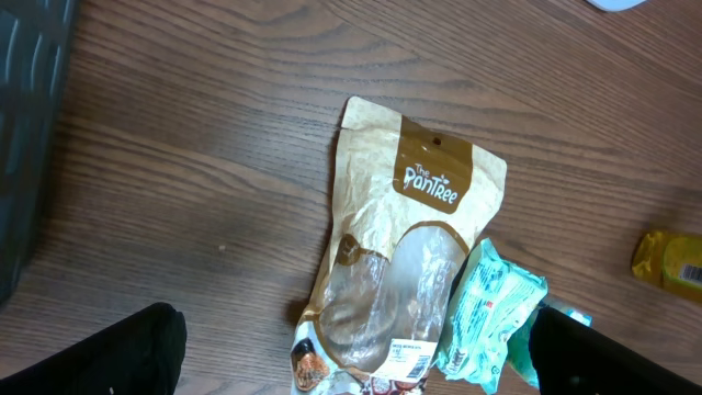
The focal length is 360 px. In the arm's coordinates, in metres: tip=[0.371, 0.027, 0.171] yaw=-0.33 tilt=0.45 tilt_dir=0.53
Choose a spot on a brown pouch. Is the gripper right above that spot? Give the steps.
Brown pouch: pixel (418, 180)
Spot straight below the gripper: (278, 214)
Error right in the picture ≈ 0.098 m
Error up in the picture ≈ 0.025 m
Picture right, in the arm's axes = (cos(yaw), sin(yaw)) = (cos(-0.33), sin(-0.33)) = (0.946, -0.324)
Picture up, in the arm's axes = (-sin(yaw), cos(yaw)) = (0.324, 0.946)
Move = error right × picture right + error up × picture up = 0.098 × (0.946, -0.324) + 0.025 × (0.324, 0.946) = (0.101, -0.008) m
New position = tip + move = (0.371, 0.027) + (0.101, -0.008) = (0.472, 0.019) m
Length of the move = √(0.101² + (-0.008)²) = 0.101 m
Lined up (within 0.02 m)? 0.101 ≥ 0.02, so no
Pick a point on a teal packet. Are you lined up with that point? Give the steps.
Teal packet: pixel (498, 295)
Spot straight below the gripper: (278, 214)
Error right in the picture ≈ 0.176 m
Error up in the picture ≈ -0.072 m
Picture right, in the arm's axes = (cos(yaw), sin(yaw)) = (cos(-0.33), sin(-0.33)) = (0.946, -0.324)
Picture up, in the arm's axes = (-sin(yaw), cos(yaw)) = (0.324, 0.946)
Move = error right × picture right + error up × picture up = 0.176 × (0.946, -0.324) + (-0.072) × (0.324, 0.946) = (0.143, -0.125) m
New position = tip + move = (0.371, 0.027) + (0.143, -0.125) = (0.514, -0.098) m
Length of the move = √(0.143² + (-0.125)²) = 0.190 m
Lined up (within 0.02 m)? 0.190 ≥ 0.02, so no
